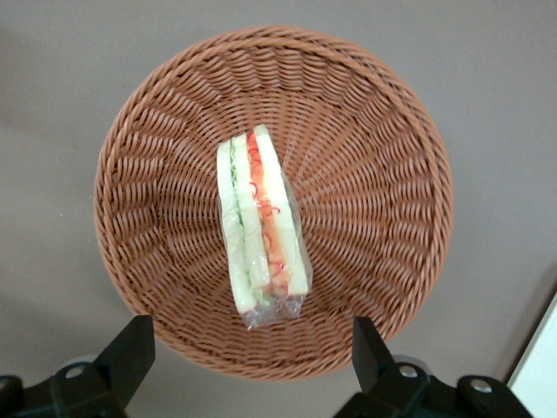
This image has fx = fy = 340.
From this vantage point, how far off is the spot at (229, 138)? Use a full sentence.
The distance between the lens and the spot at (229, 138) is 30.4 cm.
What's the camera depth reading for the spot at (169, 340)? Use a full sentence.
The spot at (169, 340) has a depth from the camera of 29.4 cm.
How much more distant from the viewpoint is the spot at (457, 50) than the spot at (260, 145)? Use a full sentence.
The spot at (457, 50) is farther from the camera than the spot at (260, 145) by 4.6 cm.
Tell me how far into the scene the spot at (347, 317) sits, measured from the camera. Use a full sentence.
Judging by eye, the spot at (347, 317) is 31.5 cm from the camera.
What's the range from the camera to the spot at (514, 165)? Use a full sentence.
The range from the camera to the spot at (514, 165) is 32.3 cm.
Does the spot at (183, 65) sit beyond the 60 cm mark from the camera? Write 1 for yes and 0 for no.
0
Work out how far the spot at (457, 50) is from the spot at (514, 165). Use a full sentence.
The direct distance between the spot at (457, 50) and the spot at (514, 165) works out to 12.3 cm.
